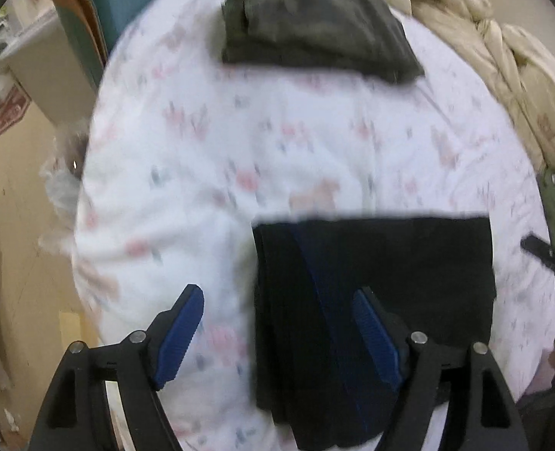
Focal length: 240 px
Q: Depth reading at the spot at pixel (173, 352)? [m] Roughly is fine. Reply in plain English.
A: In this image, the depth of the spot at pixel (173, 352) is roughly 0.07 metres.
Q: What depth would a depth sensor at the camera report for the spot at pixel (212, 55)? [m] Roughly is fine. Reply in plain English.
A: The estimated depth of the spot at pixel (212, 55) from the camera is 0.24 metres.
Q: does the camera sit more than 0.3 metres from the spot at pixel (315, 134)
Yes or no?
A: no
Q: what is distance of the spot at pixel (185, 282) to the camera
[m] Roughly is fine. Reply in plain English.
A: Measured from the camera, the spot at pixel (185, 282) is 0.16 metres away.
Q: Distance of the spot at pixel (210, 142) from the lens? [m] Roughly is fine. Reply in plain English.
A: The spot at pixel (210, 142) appears at a camera distance of 0.20 metres.
